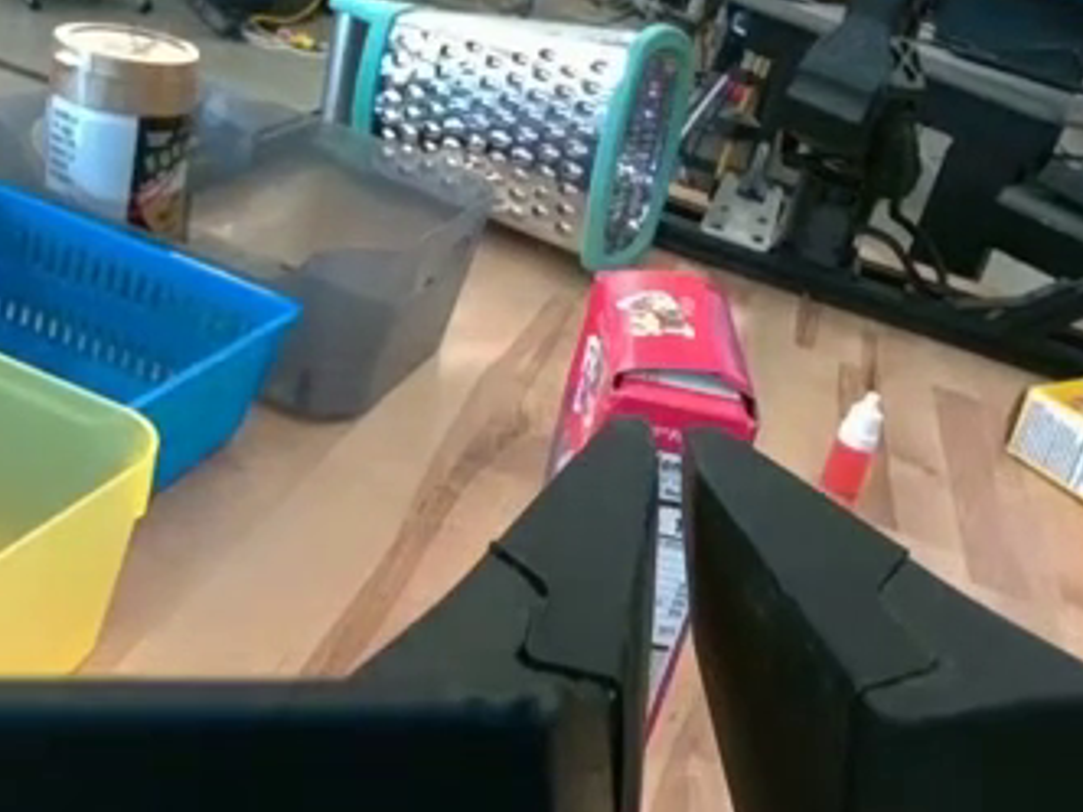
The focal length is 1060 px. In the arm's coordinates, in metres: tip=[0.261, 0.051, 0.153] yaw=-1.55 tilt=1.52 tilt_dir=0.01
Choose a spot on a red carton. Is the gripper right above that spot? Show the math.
Red carton: at (663, 373)
Going straight down, the gripper lands: below the picture
Offset right in the picture ≈ 0.030 m
Offset up in the picture ≈ 0.156 m
Picture right, in the arm's axes = (cos(yaw), sin(yaw)) = (cos(-1.55), sin(-1.55)) = (0.021, -1.000)
Picture up, in the arm's axes = (-sin(yaw), cos(yaw)) = (1.000, 0.021)
Move = offset right * picture right + offset up * picture up = 0.030 * (0.021, -1.000) + 0.156 * (1.000, 0.021) = (0.157, -0.027) m
Target = tip + move = (0.261, 0.051) + (0.157, -0.027) = (0.418, 0.024) m
Length of the move = sqrt(0.157^2 + (-0.027)^2) = 0.159 m
Lined up (within 0.02 m)? 0.159 >= 0.02, so no
